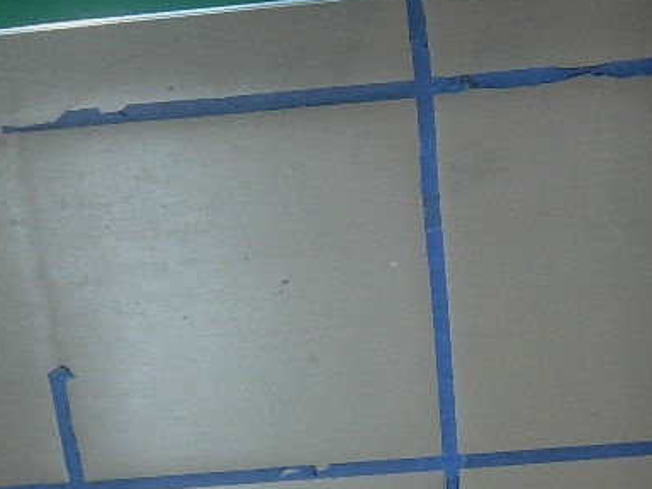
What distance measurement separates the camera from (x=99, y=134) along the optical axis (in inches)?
18.85

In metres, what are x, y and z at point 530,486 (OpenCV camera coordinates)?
(0.133, 0.158, 0.503)

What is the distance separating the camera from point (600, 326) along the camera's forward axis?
47.3 centimetres

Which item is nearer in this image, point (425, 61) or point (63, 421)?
point (425, 61)

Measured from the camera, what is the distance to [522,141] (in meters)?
0.451

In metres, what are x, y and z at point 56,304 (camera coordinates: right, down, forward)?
(-0.166, 0.037, 0.507)

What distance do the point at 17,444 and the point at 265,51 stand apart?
0.302 m

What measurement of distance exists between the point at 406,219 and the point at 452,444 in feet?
0.494

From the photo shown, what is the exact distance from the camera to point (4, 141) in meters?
0.486

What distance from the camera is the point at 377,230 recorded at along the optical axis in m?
0.474

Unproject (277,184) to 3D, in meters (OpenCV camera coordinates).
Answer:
(-0.028, -0.036, 0.474)

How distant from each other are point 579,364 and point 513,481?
91 millimetres

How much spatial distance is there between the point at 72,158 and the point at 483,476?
1.061 feet

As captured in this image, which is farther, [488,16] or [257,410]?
[257,410]

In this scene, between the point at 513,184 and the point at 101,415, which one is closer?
the point at 513,184

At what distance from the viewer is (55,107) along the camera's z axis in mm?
478

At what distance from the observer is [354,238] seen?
0.476m

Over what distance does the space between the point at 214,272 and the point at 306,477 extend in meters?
0.149

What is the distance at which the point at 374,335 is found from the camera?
1.606 feet

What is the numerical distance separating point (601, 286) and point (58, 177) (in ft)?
1.096

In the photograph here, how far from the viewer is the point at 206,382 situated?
1.671ft
